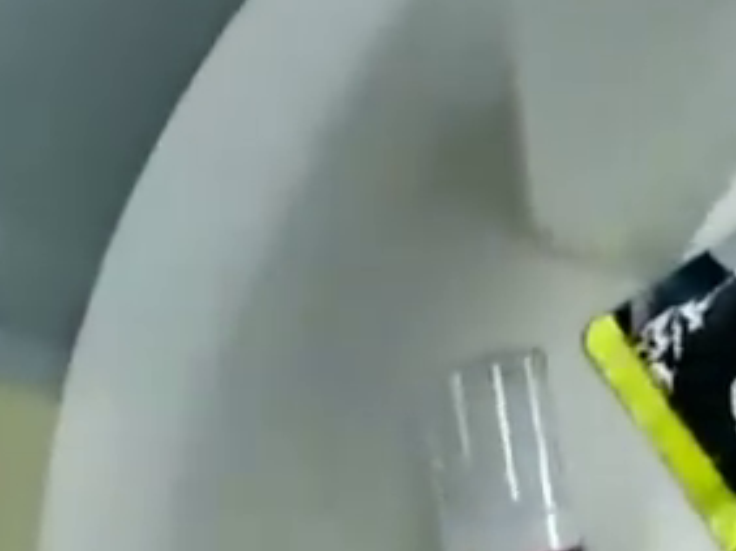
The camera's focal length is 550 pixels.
Question: Which is more close to camera, point 108,424 or point 382,437?
A) point 382,437
B) point 108,424
Answer: A)

Question: What's the camera's distance to point 197,225?
A) 78 millimeters
B) 170 millimeters
Answer: B)

Question: Which one is farther, camera-wise: point 257,515 or point 134,194?
A) point 257,515
B) point 134,194
Answer: B)

Question: Camera-to-point 181,340 range?
A) 159 millimeters
B) 75 millimeters
Answer: A)

Question: Quick one: depth of point 168,393?
A) 240 millimeters
B) 101 millimeters
C) 65 millimeters
D) 156 millimeters
Answer: D)

Question: How far apart are point 257,515 and point 168,393 in real space, point to point?
A) 19 millimeters
B) 13 millimeters
C) 30 millimeters
D) 46 millimeters
Answer: D)

